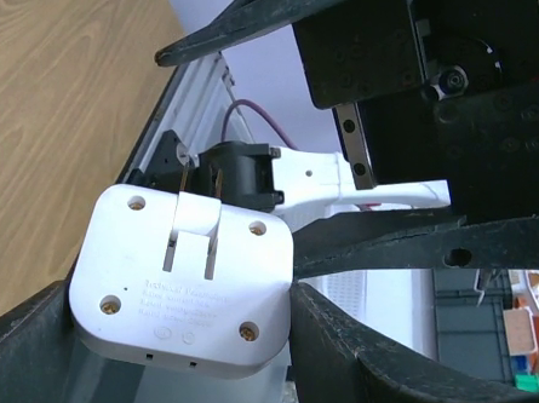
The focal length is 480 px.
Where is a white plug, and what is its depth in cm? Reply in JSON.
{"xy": [182, 278], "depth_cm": 13.9}
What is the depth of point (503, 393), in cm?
6.2
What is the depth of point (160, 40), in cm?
61.7
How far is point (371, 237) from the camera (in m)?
0.17
